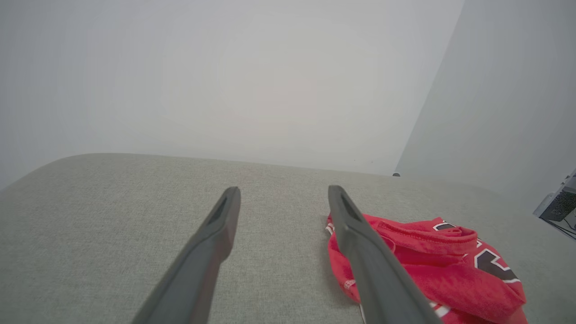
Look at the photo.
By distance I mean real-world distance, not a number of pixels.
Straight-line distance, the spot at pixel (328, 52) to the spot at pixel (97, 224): 60.8 centimetres.
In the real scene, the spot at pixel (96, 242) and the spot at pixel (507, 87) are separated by 114.9 centimetres, point to point.
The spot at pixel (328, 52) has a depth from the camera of 60.1 centimetres.
